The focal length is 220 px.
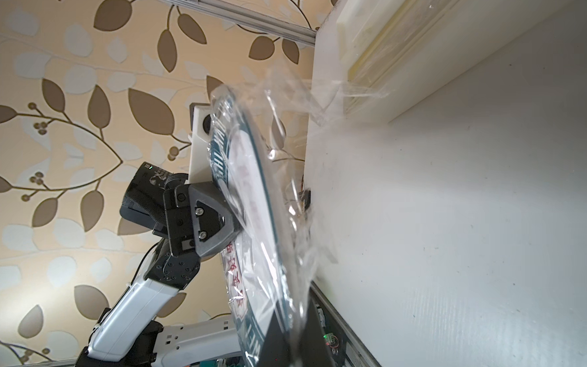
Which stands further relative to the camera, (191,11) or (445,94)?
(191,11)

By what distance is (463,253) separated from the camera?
0.754 feet

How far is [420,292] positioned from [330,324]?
0.275m

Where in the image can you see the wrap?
(314, 100)

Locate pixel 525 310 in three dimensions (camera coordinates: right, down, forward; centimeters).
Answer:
(18.8, 9.7, 18.3)

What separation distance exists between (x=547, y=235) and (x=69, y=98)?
3.162 feet

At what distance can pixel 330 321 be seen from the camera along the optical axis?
1.594ft

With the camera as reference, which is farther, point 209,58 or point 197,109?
point 209,58

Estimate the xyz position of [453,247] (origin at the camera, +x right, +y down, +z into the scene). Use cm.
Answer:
(17.1, 6.5, 24.0)

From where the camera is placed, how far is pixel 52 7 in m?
0.591

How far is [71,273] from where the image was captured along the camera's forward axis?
0.635 meters

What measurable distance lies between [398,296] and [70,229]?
0.849 meters

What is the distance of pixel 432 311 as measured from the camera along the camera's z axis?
258mm

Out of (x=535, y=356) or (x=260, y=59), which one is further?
(x=260, y=59)

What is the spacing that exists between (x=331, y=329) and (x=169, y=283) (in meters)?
0.346

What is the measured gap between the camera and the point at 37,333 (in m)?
0.619

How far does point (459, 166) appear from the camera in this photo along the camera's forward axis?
0.239m

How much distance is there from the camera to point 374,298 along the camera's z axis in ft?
1.143
